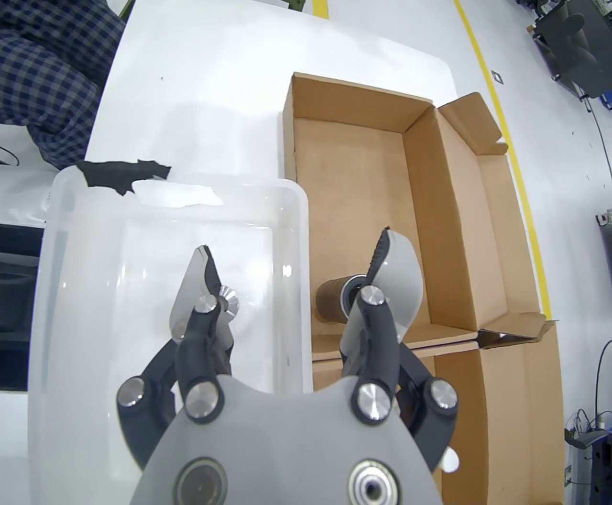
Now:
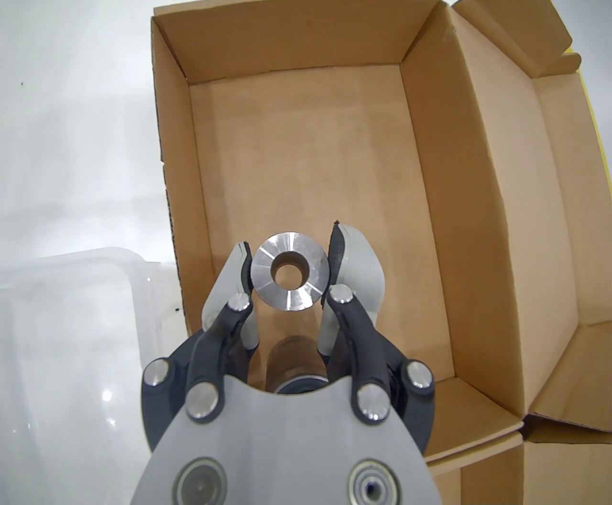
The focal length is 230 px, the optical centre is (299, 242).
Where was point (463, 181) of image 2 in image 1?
[436, 199]
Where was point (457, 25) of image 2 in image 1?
[439, 118]
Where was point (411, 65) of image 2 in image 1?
[410, 135]
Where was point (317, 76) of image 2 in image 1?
[358, 130]
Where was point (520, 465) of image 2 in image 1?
[477, 369]
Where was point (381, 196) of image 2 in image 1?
[389, 204]
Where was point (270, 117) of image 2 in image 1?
[330, 146]
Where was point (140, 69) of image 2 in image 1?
[252, 98]
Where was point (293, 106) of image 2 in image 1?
[343, 143]
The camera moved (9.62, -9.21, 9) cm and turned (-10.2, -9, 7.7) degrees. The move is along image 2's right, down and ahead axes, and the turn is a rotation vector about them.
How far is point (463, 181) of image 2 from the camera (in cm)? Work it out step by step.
Match in image 1: (436, 199)
Lens distortion: too large to triangulate
Depth by eye ≈ 16.8 cm
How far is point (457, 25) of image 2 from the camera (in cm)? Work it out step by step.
Match in image 1: (439, 118)
Lens distortion: too large to triangulate
Depth by eye ≈ 15.1 cm
